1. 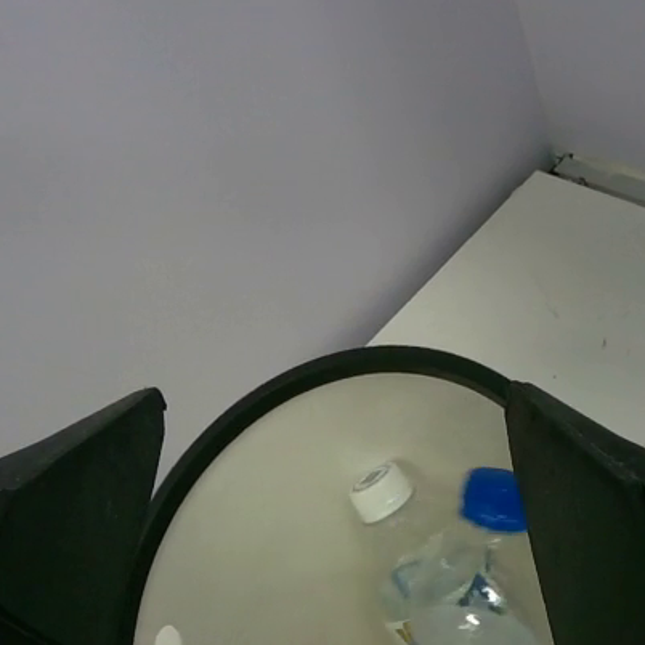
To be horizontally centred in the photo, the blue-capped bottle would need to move left.
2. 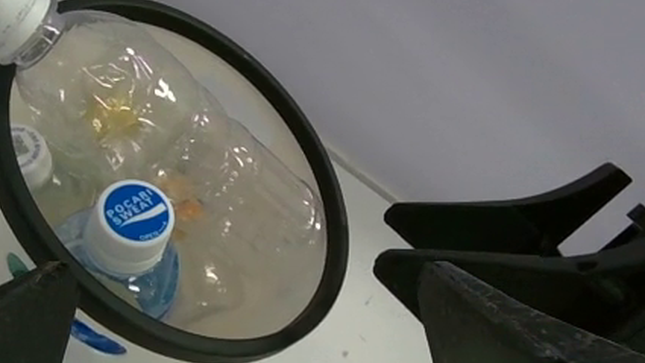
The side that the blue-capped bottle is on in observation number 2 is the left.
